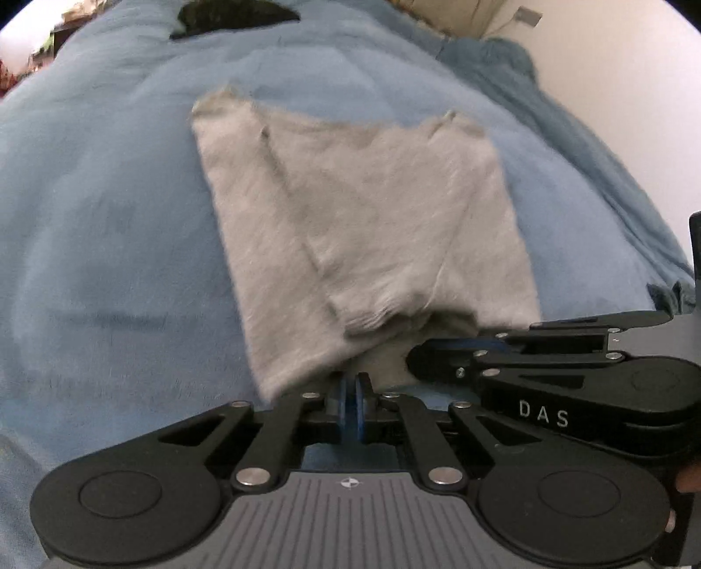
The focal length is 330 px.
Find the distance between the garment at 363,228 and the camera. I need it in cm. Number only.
18.6

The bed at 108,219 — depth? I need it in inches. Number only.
6.2

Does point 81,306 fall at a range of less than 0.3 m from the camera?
yes

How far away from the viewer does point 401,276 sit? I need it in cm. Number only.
17.0

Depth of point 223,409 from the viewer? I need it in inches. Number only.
3.6

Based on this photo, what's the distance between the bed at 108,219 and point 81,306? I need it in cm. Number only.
6.2

